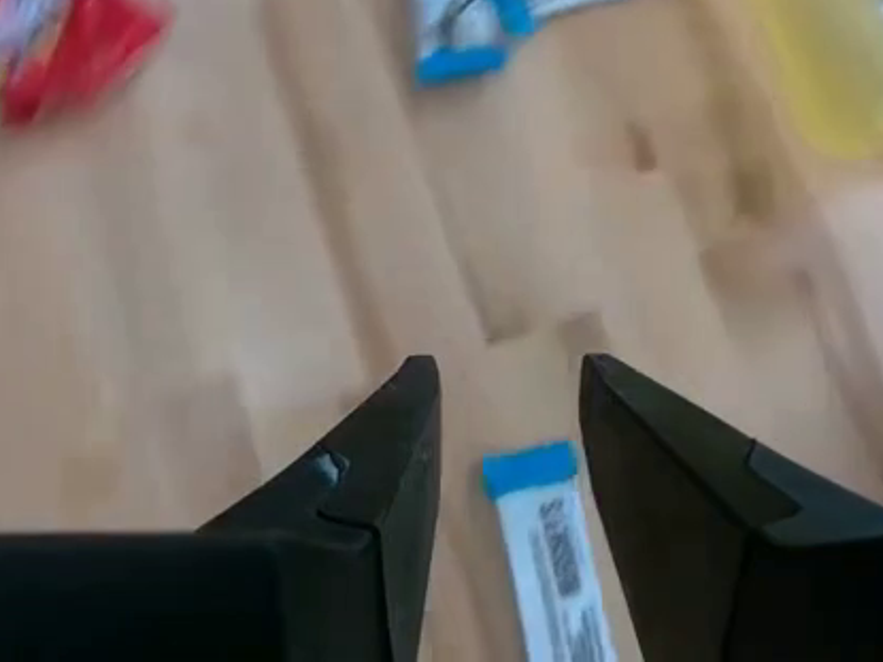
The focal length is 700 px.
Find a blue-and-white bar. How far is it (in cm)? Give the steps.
Pixel: (545, 548)
Opposite edges: (507, 565), (591, 549)
Apparent size = √((591 - 507)² + (565 - 549)²) = 86 px
Real size ≈ 2.9 cm
Distance from the camera = focal length · real size / apparent size = 700 · 2.9 / 86 = 23.6 cm
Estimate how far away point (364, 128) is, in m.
0.258
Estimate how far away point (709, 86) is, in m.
0.279
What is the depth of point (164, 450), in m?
0.231
